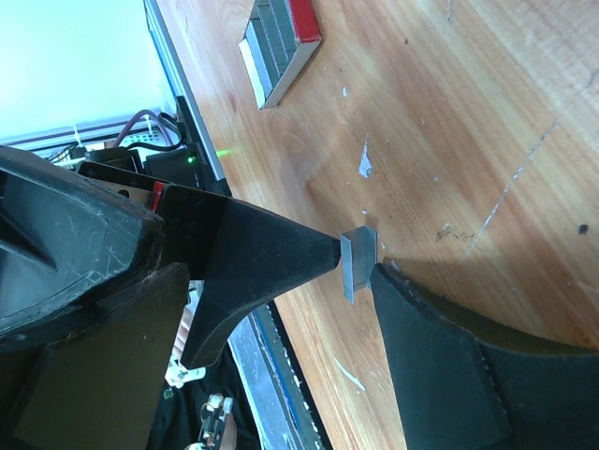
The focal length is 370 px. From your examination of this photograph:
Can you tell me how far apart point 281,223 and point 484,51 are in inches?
4.45

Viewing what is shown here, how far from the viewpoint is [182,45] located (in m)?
0.40

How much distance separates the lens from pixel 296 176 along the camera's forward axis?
0.21 metres

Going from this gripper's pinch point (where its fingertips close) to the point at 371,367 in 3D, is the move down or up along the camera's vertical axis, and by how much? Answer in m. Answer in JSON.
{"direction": "down", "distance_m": 0.055}

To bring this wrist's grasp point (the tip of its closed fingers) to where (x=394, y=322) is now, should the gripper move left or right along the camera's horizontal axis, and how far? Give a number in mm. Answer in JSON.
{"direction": "right", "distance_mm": 40}

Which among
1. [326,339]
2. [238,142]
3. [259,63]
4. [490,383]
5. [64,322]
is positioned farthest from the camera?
[238,142]

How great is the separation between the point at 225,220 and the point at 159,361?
9.3 cm

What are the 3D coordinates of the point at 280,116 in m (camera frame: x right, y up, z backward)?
(-0.009, 0.059, -0.203)

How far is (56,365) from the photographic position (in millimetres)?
68

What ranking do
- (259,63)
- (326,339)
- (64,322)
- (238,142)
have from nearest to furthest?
(64,322) < (259,63) < (326,339) < (238,142)

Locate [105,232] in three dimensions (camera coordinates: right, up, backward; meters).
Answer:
(-0.044, -0.002, -0.084)

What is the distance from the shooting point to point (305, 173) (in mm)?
192

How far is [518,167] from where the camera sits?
0.270 feet

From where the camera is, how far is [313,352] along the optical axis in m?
0.27

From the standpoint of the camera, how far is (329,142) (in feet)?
0.52

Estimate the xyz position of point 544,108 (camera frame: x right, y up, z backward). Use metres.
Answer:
(0.051, 0.023, -0.074)

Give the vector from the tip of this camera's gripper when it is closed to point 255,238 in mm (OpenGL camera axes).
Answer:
(-15, 12, -35)

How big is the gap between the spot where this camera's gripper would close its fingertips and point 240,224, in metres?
0.05

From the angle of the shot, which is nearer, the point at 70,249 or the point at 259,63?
the point at 70,249

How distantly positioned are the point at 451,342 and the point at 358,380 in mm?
141

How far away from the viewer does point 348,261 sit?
0.15 meters

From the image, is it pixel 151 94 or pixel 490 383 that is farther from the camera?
pixel 151 94

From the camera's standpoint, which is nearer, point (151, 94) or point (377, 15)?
point (377, 15)

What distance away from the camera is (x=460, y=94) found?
0.09 m

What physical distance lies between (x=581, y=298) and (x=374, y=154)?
2.98 inches

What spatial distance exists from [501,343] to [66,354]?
0.09 metres

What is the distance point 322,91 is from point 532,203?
9.7 cm
